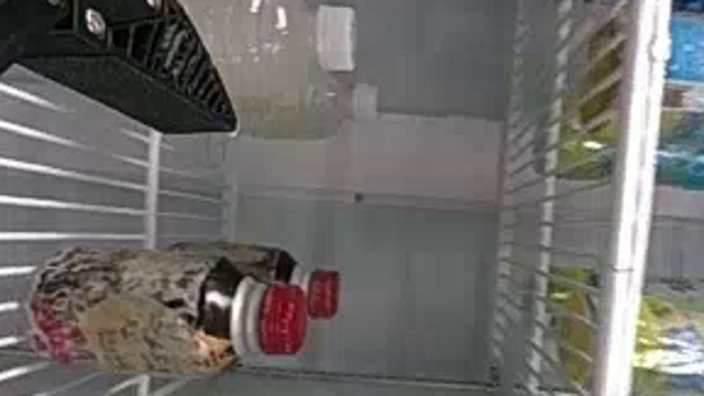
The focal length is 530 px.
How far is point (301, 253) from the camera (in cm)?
55.9
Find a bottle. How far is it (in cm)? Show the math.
Location: (138, 311)
Endpoints: (30, 306), (303, 317)
Span in the image = sqrt((303 - 30)^2 + (317 - 306)^2) = 273 px
True span ≈ 13.3 cm
Distance from the camera = focal length * true span / span in the image = 530 * 13.3 / 273 = 25.8 cm
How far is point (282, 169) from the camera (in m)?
0.549
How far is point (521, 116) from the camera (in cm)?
50.8
